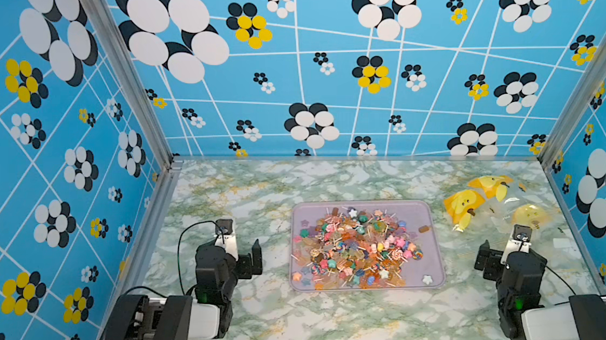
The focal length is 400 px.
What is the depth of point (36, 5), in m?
0.728
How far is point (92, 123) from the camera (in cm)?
90.8
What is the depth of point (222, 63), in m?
1.030
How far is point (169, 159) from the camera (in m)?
1.253
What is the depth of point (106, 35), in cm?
93.4
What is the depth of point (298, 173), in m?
1.195
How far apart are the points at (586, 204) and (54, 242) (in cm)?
127.8
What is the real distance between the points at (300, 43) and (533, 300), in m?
0.768
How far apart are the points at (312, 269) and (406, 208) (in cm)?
32.2
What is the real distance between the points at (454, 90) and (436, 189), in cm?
28.2
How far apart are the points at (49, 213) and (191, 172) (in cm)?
46.2
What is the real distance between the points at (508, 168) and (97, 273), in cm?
115.0
